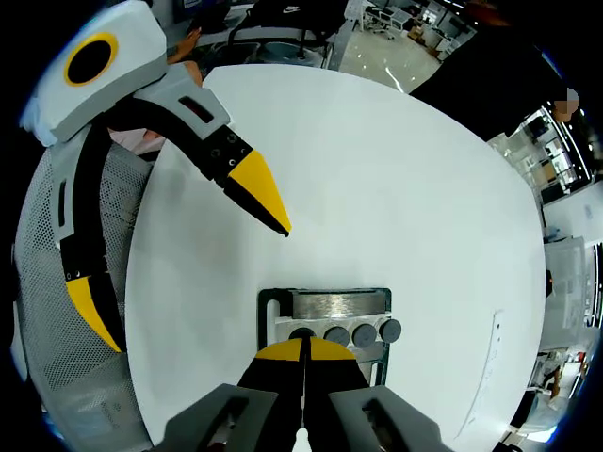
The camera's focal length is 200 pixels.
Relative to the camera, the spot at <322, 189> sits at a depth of 0.218m.
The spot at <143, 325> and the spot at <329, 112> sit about 0.373m from each other.
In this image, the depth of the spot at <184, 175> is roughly 0.200m.
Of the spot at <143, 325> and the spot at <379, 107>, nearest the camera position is the spot at <143, 325>.
